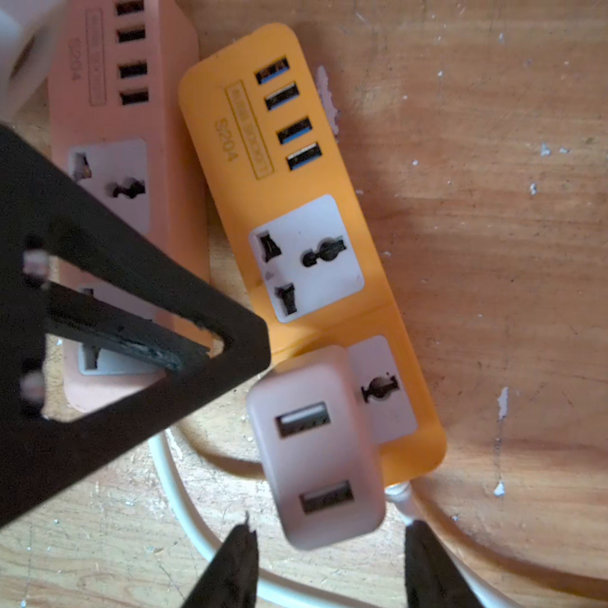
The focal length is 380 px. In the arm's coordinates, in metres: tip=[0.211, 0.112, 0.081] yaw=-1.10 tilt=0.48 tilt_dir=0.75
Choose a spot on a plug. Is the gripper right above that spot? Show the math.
Plug: at (319, 448)
Going straight down, the gripper lands at: (337, 522)
Offset right in the picture ≈ -0.005 m
Offset up in the picture ≈ 0.018 m
Picture right, in the arm's axes = (cos(yaw), sin(yaw)) = (cos(-1.10), sin(-1.10)) = (0.454, -0.891)
Picture up, in the arm's axes = (-sin(yaw), cos(yaw)) = (0.891, 0.454)
Move = offset right × picture right + offset up × picture up = -0.005 × (0.454, -0.891) + 0.018 × (0.891, 0.454) = (0.014, 0.013) m
Target = tip + move = (0.211, 0.112) + (0.014, 0.013) = (0.225, 0.125) m
Distance to move = √(0.014² + 0.013²) = 0.019 m
Lined up (within 0.02 m)? 0.019 < 0.02, so yes
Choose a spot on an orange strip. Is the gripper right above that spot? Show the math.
Orange strip: at (227, 192)
Going straight down, the gripper lands at: (337, 522)
Offset right in the picture ≈ -0.045 m
Offset up in the picture ≈ 0.097 m
Picture right, in the arm's axes = (cos(yaw), sin(yaw)) = (cos(-1.10), sin(-1.10)) = (0.454, -0.891)
Picture up, in the arm's axes = (-sin(yaw), cos(yaw)) = (0.891, 0.454)
Move = offset right × picture right + offset up × picture up = -0.045 × (0.454, -0.891) + 0.097 × (0.891, 0.454) = (0.066, 0.084) m
Target = tip + move = (0.211, 0.112) + (0.066, 0.084) = (0.277, 0.196) m
Distance to move = √(0.066² + 0.084²) = 0.107 m
Lined up (within 0.02 m)? 0.107 ≥ 0.02, so no
